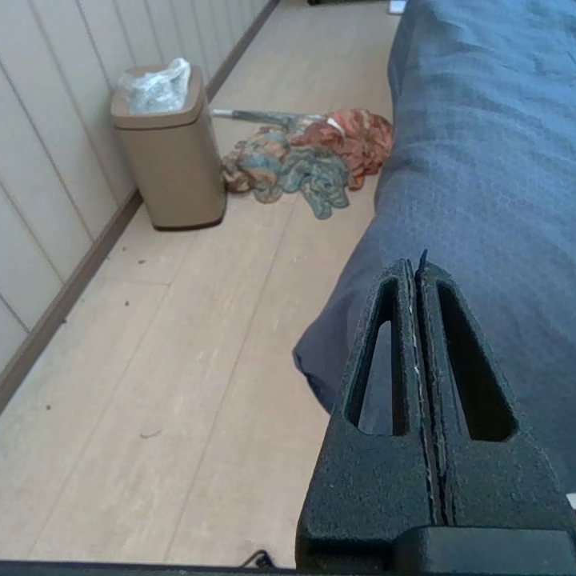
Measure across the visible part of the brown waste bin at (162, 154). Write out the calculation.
Physical size ~ 18.9 cm
Opposite edges: (130, 162), (215, 143)
Apparent size = sqrt((215 - 130)**2 + (162 - 143)**2) = 87 px
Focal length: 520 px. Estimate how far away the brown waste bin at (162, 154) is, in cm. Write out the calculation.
Depth = focal length * physical size / apparent size = 520 * 18.9 / 87 = 113.0 cm
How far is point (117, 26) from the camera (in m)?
1.147
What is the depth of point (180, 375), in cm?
103.9
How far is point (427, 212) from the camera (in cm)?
39.4
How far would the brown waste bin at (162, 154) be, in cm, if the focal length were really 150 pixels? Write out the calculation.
Depth = focal length * physical size / apparent size = 150 * 18.9 / 87 = 32.6 cm
